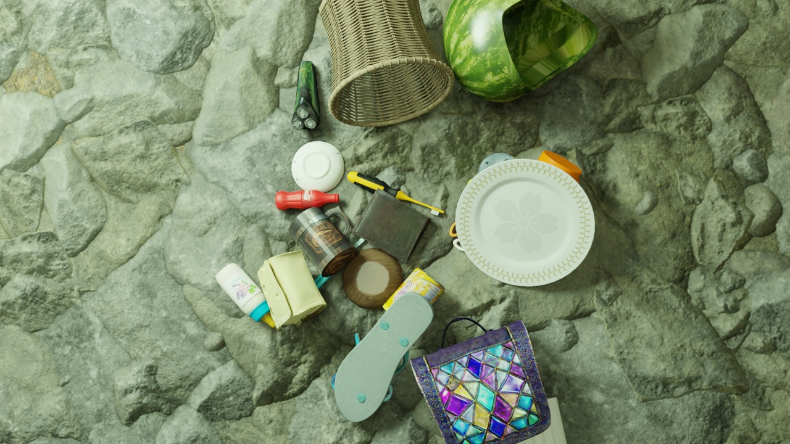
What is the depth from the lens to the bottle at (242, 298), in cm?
105.9
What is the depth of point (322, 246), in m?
1.013
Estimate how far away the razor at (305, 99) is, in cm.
109.8
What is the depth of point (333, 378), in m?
1.045
